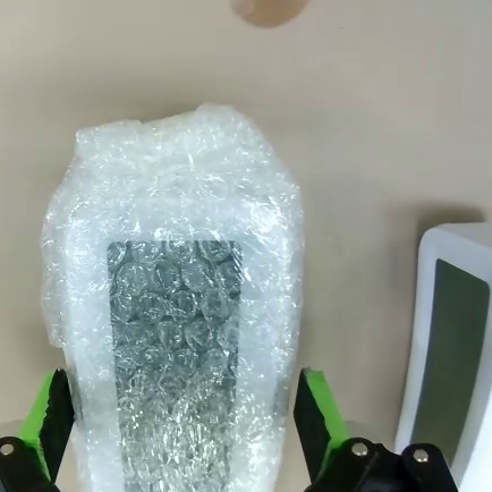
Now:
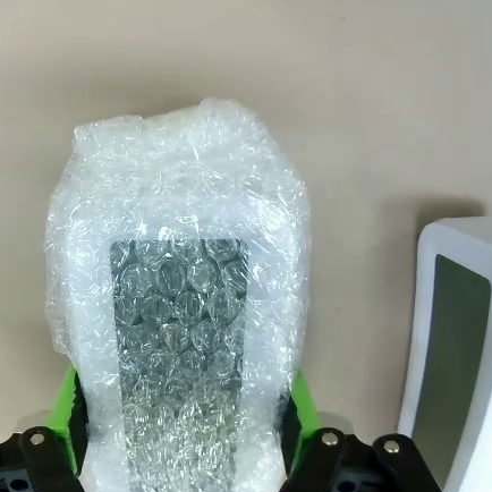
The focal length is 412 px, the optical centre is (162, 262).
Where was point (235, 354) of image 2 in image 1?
[228, 353]
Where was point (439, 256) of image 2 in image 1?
[439, 261]
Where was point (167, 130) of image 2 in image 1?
[163, 132]
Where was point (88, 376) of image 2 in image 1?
[84, 371]
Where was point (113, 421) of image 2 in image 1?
[108, 414]
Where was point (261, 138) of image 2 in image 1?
[257, 144]
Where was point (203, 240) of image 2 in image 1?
[197, 241]
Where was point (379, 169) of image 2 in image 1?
[378, 174]
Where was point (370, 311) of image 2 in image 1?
[368, 316]
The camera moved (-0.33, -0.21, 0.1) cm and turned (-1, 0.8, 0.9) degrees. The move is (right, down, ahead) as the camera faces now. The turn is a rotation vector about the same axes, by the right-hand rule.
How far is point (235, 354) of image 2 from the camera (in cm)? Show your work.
Match in image 1: (228, 353)
Lens distortion: small
Corrected for the turn = (228, 353) rotated by (1, -0.8, -0.9) degrees = (223, 344)
Disparity in x = 223 - 235 = -12 px
Pixels from centre = 223 - 162 = 61 px
Depth = (focal length · move right - pixels from centre · move ahead) / disparity = (412 · (-0.33) - 61 · 0.1) / (-12) = (-135.96 - 6.1) / (-12) = -142.06 / (-12) = 11.8 cm
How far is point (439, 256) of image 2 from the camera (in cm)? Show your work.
Match in image 1: (439, 261)
Lens distortion: too large to triangulate
Depth ≈ 14.5 cm
